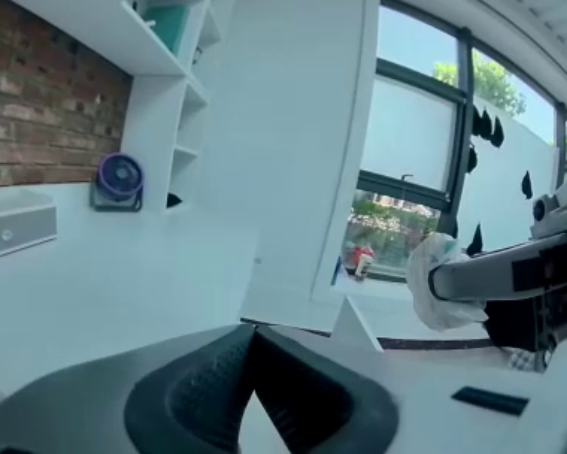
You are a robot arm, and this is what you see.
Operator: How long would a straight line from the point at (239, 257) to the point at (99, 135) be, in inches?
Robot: approx 28.6 inches
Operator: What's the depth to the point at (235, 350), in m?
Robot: It's about 0.087 metres away.
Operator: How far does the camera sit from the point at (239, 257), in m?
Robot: 0.512 metres from the camera.
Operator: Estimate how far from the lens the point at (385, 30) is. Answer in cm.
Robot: Approximately 131.2 centimetres.
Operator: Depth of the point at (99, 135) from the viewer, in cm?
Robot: That's 63.8 centimetres.
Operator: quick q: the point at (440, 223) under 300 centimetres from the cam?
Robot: yes
